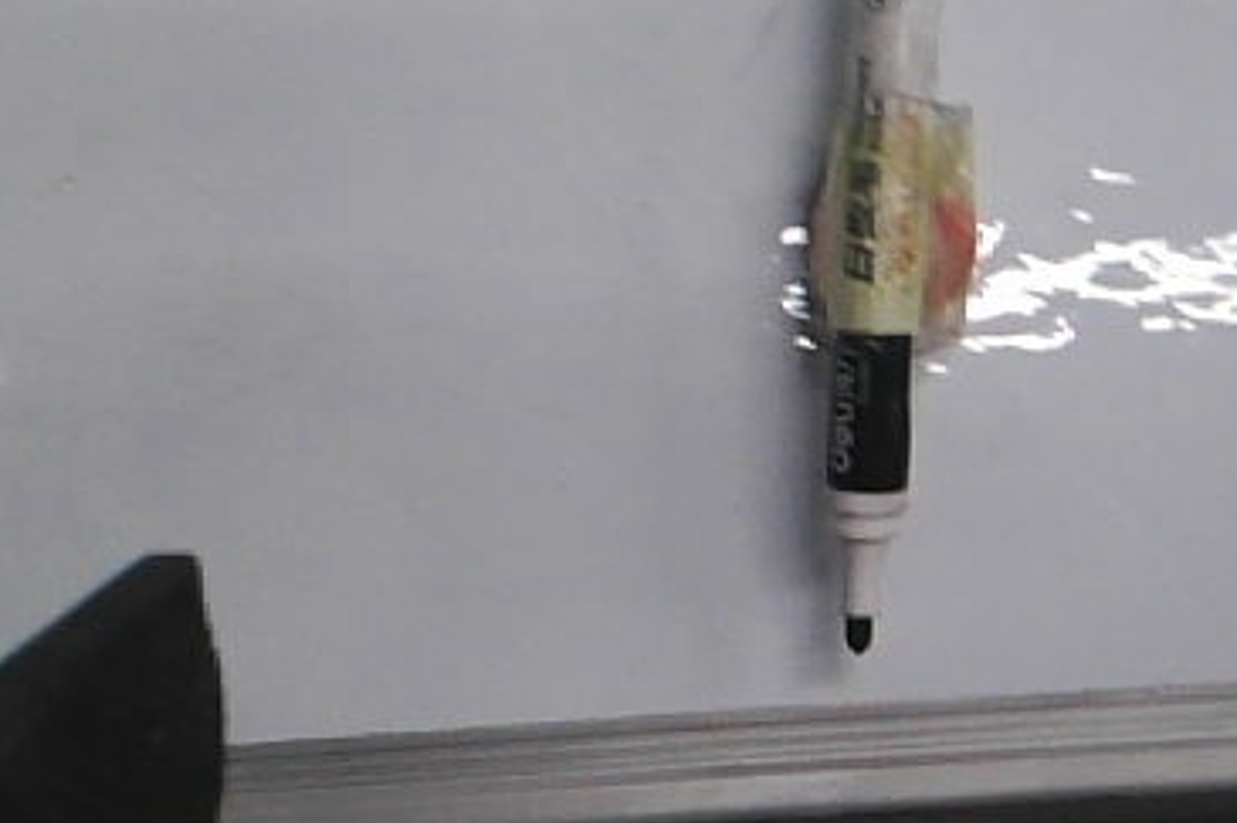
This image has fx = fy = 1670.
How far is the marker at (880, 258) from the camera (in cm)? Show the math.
Real size: about 1.5 cm
Edges: (836, 256), (928, 261)
Size in pixels = sqrt((928 - 836)^2 + (261 - 256)^2) = 92 px
Depth = focal length * real size / size in pixels = 1670 * 1.5 / 92 = 27.2 cm
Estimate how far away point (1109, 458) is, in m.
0.310
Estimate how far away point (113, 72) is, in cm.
29.8
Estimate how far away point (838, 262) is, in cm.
28.4
